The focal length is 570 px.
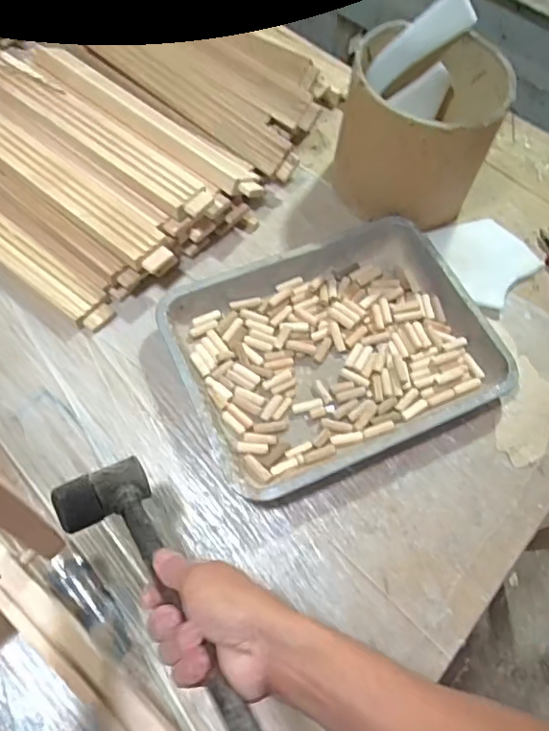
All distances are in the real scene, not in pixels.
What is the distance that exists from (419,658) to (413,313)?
16.28 inches

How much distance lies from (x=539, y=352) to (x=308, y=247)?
34.0cm

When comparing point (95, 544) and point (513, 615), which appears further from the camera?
point (513, 615)

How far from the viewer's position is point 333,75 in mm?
997

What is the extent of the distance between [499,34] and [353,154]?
1.819ft

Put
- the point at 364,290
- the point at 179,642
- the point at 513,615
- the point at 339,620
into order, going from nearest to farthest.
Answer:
the point at 179,642 < the point at 339,620 < the point at 364,290 < the point at 513,615

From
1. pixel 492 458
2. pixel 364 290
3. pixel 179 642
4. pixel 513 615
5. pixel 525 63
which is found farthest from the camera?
pixel 513 615

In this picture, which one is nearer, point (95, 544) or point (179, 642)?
point (179, 642)

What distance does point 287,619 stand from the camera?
0.395 meters

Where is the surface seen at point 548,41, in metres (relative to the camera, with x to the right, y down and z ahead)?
(0.502, -0.593, 1.040)

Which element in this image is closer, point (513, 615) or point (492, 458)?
point (492, 458)

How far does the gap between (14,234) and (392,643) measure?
2.236ft

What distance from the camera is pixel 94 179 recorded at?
754mm

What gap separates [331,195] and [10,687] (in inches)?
28.80

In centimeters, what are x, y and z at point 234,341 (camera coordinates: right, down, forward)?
(-5.1, -3.0, 72.8)

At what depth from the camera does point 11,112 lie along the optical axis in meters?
0.785

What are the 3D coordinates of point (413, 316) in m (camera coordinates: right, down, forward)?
(0.185, -0.066, 0.759)

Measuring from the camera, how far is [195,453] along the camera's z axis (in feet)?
2.207

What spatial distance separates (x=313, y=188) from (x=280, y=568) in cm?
55.2

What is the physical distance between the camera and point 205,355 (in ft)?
2.346

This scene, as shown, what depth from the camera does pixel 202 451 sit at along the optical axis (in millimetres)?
674

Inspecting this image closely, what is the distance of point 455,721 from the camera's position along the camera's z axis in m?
0.360

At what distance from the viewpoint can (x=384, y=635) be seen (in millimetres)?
608
